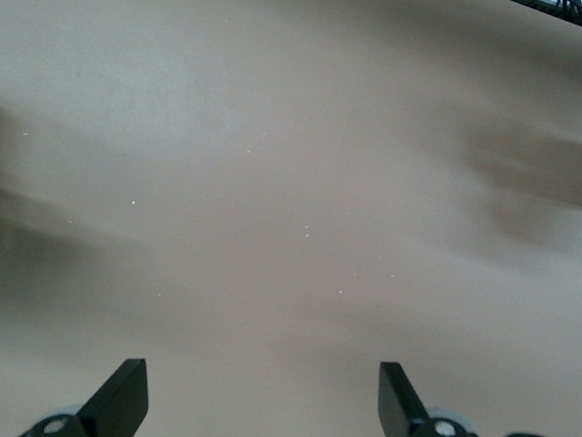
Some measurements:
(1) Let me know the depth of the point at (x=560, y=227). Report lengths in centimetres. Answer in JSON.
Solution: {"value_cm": 59.7}
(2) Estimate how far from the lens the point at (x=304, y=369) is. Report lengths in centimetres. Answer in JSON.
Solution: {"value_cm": 61.6}
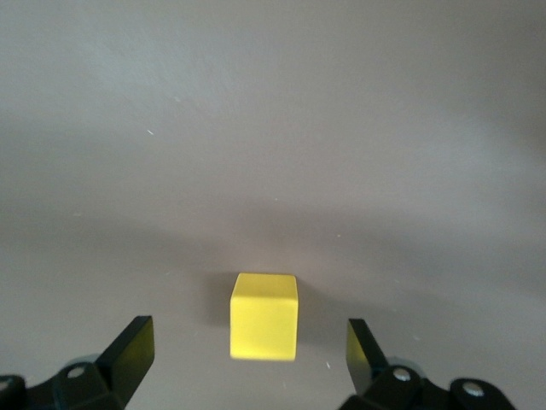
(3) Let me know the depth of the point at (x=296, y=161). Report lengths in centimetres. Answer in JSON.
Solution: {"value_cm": 26.0}
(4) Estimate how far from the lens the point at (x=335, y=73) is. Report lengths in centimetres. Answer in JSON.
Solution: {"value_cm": 24.8}
